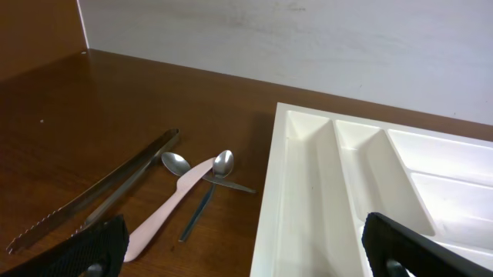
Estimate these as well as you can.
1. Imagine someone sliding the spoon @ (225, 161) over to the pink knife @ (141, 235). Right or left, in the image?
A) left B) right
A)
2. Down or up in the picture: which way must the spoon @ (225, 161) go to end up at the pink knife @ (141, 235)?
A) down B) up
A)
